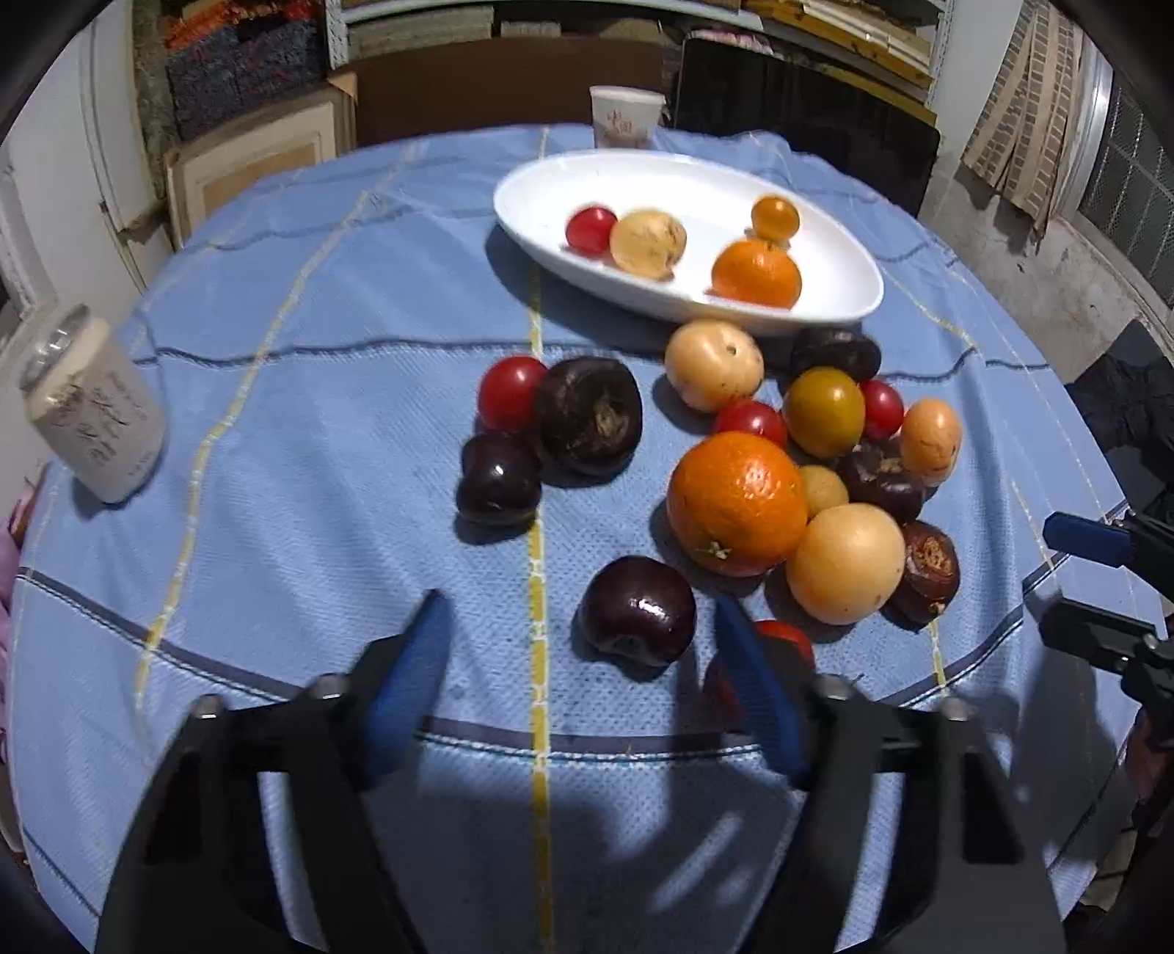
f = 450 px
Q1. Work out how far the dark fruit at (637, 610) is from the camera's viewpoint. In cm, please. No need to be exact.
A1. around 12 centimetres

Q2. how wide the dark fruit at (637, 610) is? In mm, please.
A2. around 32 millimetres

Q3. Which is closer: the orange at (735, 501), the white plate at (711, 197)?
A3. the orange

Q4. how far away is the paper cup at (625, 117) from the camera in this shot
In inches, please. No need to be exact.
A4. around 12 inches

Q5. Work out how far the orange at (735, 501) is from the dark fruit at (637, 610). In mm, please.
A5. around 41 millimetres

